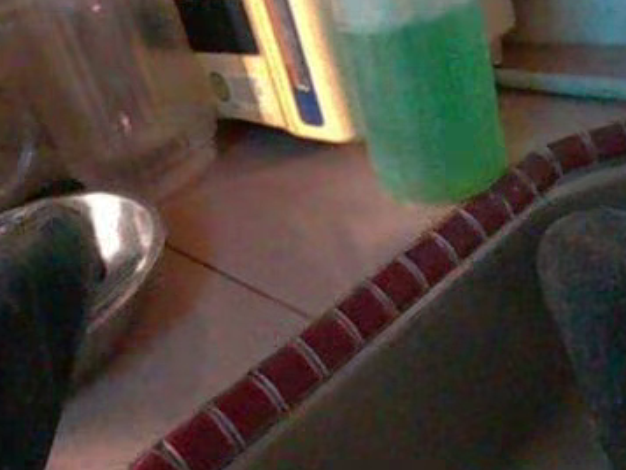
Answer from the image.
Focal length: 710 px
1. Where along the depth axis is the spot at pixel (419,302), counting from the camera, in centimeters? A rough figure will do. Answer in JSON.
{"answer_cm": 29}
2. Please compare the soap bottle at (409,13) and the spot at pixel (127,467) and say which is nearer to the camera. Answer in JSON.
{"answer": "spot at pixel (127,467)"}
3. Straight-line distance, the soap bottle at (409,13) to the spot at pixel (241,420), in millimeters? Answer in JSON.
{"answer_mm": 166}
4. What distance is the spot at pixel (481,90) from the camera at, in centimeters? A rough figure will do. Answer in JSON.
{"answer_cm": 30}
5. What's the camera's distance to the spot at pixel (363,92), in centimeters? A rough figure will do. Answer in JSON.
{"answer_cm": 31}
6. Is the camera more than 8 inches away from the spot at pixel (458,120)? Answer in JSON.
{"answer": true}
